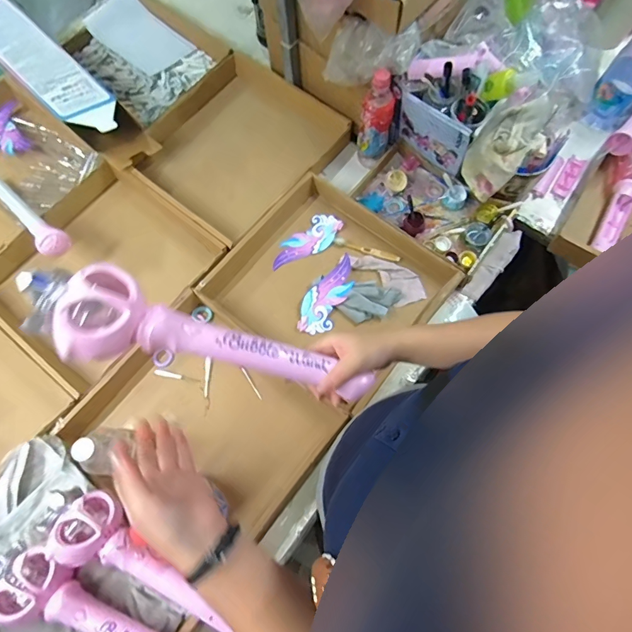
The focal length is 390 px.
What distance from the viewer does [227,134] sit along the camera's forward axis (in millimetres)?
901

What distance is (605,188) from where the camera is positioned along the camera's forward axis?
850 mm

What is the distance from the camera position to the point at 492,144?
2.383ft

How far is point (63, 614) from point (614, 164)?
125.8 cm

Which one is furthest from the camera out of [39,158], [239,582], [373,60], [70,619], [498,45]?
[39,158]

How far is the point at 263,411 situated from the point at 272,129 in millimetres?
614

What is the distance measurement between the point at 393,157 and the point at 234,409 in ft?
2.12

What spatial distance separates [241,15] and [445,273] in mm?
845

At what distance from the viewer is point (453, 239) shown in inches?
32.06

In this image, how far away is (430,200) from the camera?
0.83m

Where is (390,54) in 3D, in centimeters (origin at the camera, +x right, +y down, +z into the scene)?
(12.7, -44.0, 66.2)

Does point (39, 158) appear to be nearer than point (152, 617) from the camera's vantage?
No

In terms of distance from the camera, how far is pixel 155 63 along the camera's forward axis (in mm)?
934

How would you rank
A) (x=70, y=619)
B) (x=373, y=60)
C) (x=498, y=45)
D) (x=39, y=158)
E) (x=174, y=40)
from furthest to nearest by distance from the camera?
(x=174, y=40) → (x=39, y=158) → (x=498, y=45) → (x=373, y=60) → (x=70, y=619)

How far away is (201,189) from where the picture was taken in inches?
33.39

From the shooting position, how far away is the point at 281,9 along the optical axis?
731 millimetres

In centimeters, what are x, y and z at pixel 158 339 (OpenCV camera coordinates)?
(-16.2, 2.5, 39.9)

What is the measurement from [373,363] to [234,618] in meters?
0.28

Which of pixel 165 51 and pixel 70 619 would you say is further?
pixel 165 51

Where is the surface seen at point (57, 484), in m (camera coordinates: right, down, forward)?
(-0.406, 0.266, 0.606)

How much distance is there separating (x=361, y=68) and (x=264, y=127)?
27.7cm

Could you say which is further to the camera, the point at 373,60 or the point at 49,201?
the point at 49,201

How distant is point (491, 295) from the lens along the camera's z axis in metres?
1.25
